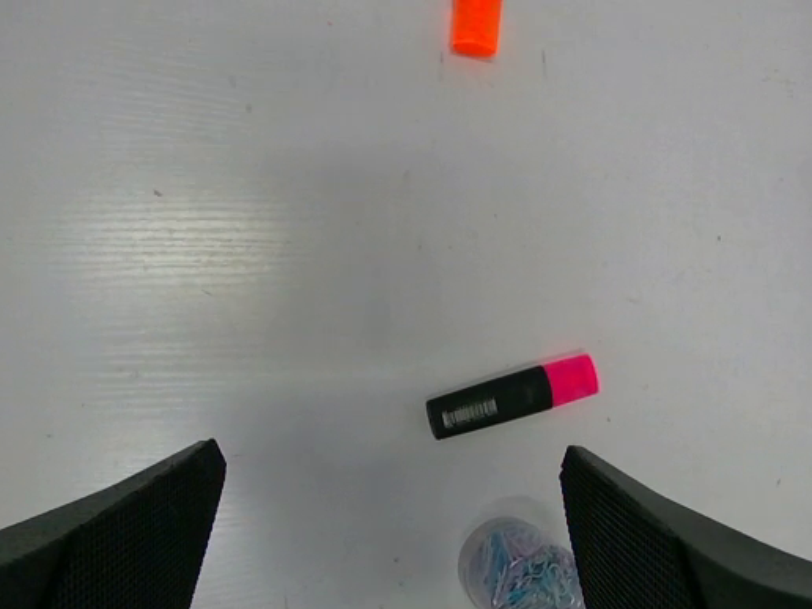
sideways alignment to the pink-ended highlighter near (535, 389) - 8 cm to the right
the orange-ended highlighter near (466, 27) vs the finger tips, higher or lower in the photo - higher
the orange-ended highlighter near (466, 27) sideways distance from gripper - 3 cm to the right
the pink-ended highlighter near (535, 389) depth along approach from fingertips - 15 cm
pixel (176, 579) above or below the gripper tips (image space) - below
